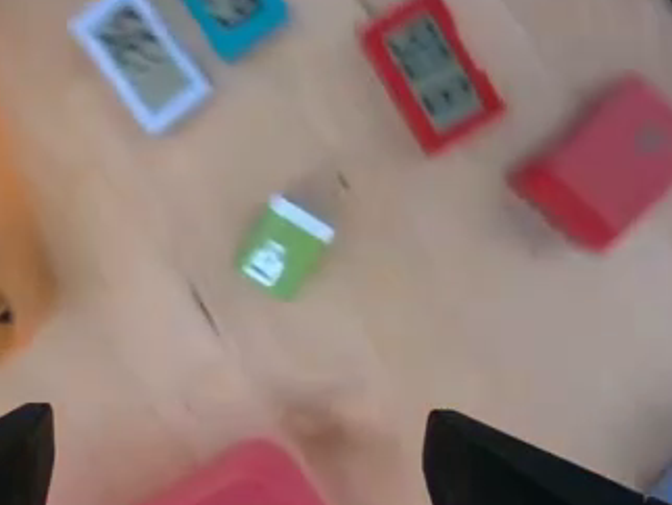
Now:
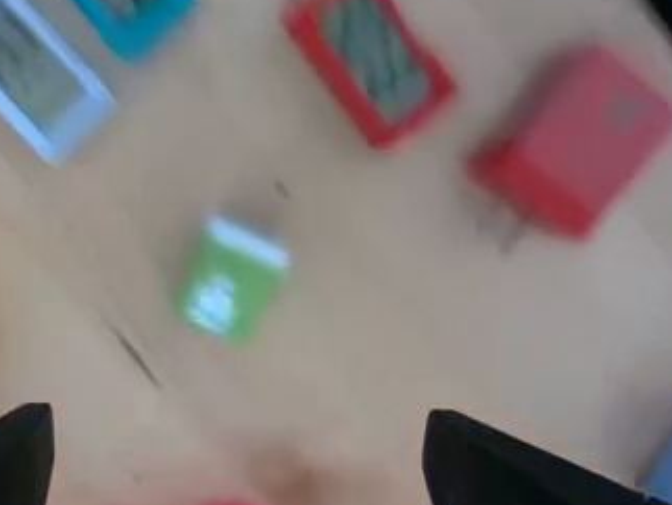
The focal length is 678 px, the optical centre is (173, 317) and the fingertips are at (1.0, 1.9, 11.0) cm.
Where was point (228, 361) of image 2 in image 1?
[278, 318]
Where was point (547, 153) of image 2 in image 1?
[577, 173]
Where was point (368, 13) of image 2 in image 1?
[432, 37]
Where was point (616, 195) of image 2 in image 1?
[640, 216]
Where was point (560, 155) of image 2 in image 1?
[589, 176]
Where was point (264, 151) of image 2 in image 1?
[329, 146]
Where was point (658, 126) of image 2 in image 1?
out of view
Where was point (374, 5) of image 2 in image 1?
[438, 30]
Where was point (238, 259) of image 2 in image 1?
[292, 232]
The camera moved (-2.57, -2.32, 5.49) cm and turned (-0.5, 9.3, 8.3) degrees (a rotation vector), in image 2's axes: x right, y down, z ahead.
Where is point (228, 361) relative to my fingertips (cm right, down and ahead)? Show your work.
In image 1: (278, 318)
Lens distortion: small
With the camera's turn undone = (278, 318) rotated by (0.5, -9.3, -8.3) degrees = (166, 305)
Parallax in x = 166 - 228 = -62 px
Pixels from centre = 166 - 173 = -7 px
Depth = (focal length · move right - pixels from centre · move ahead) / parallax = (678 · (-2.57) - (-7) · 5.49) / (-62) = (-1742.46 - (-38.43)) / (-62) = -1704.03 / (-62) = 27.5 cm
Right of the camera = (x - centre x) · depth / focal length = (228 - 173) · 27.5 / 678 = 2.2 cm
Down from the camera = (y - centre y) · depth / focal length = (361 - 317) · 27.5 / 678 = 1.8 cm
Offset = (right, down, depth) - fingertips = (2.2, 1.8, 27.5) - (1.0, 1.9, 11.0) = (1.2, -0.1, 16.5) cm
Is that point where the fingertips would close? no
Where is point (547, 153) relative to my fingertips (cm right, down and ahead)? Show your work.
In image 1: (577, 173)
Lens distortion: small
With the camera's turn undone = (577, 173) rotated by (0.5, -9.3, -8.3) degrees = (418, 133)
Parallax in x = 418 - 547 = -129 px
Pixels from centre = 418 - 173 = 245 px
Depth = (focal length · move right - pixels from centre · move ahead) / parallax = (678 · (-2.57) - 245 · 5.49) / (-129) = (-1742.46 - 1345.05) / (-129) = -3087.51 / (-129) = 23.9 cm
Right of the camera ≈ 13.3 cm
Down from the camera ≈ -5.9 cm
Offset = (right, down, depth) - fingertips = (13.3, -5.9, 23.9) - (1.0, 1.9, 11.0) = (12.3, -7.8, 12.9) cm
Is that point where the fingertips would close? no
